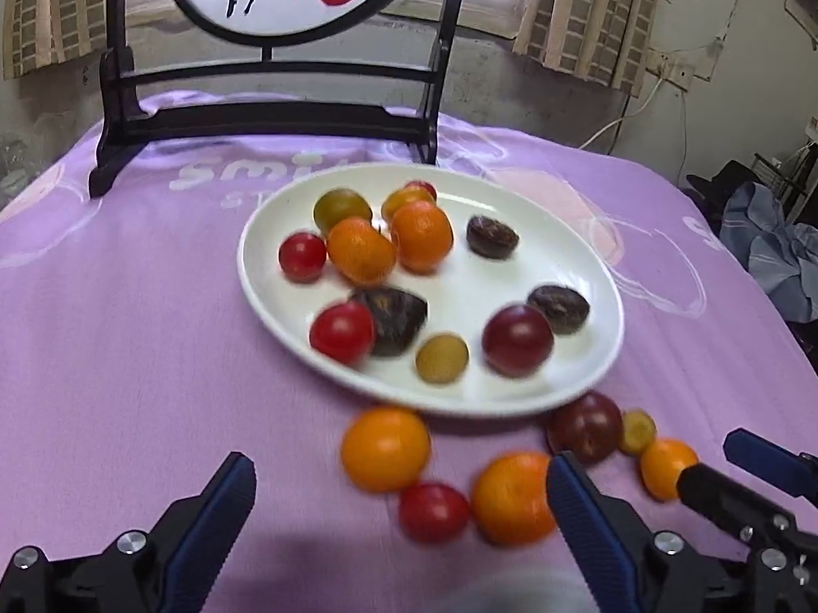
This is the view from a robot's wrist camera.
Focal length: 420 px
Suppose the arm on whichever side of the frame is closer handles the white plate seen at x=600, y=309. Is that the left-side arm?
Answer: No
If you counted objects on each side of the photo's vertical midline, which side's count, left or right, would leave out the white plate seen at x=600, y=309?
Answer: Left
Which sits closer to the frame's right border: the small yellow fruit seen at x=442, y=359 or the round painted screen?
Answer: The small yellow fruit
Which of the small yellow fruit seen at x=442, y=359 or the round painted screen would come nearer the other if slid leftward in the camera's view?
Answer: The small yellow fruit
